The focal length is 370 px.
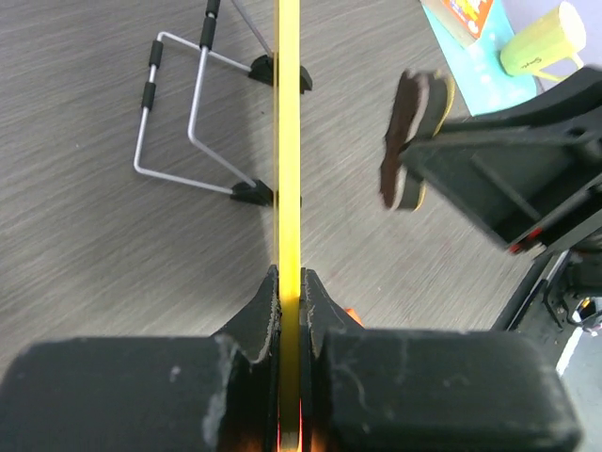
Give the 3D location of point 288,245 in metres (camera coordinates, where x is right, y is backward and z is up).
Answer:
(-0.004, -0.114, -0.005)

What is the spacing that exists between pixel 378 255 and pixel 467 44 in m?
0.435

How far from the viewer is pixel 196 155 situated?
1.239 ft

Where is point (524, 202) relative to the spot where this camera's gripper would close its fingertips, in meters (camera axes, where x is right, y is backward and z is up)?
(0.121, -0.044, 0.031)

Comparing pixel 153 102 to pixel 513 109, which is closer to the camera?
pixel 513 109

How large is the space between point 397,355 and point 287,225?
0.273ft

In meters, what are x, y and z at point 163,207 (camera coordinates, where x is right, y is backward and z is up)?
(-0.133, -0.353, 0.020)

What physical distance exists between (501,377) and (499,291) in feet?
2.048

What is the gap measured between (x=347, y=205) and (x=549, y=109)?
271 mm

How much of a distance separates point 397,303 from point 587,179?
31.7 cm

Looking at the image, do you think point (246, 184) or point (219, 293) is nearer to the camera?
point (219, 293)

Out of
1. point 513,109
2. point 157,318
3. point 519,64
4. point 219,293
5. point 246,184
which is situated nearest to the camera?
point 513,109

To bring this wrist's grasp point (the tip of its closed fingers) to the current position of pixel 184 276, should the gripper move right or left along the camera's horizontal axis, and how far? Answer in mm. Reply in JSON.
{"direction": "left", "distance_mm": 108}

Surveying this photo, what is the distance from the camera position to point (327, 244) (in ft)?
1.430

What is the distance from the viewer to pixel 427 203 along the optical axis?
53.0 cm

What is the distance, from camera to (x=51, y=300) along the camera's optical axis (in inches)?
11.71

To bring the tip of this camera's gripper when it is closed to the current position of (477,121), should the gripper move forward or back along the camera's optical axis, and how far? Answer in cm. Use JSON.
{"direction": "forward", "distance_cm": 5.9}

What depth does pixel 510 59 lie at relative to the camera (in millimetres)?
675

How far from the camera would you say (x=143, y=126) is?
355 mm

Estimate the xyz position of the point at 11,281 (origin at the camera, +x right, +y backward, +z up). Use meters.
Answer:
(-0.228, -0.287, -0.042)

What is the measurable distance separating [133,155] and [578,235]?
35.1 centimetres

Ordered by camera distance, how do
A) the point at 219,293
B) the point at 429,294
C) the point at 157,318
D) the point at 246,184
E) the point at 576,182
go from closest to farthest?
the point at 576,182, the point at 157,318, the point at 219,293, the point at 246,184, the point at 429,294

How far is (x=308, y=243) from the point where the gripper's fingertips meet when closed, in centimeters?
27.4

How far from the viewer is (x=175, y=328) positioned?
1.113ft

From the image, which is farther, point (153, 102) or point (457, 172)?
point (153, 102)

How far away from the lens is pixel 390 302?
1.529 ft

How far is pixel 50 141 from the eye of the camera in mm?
317
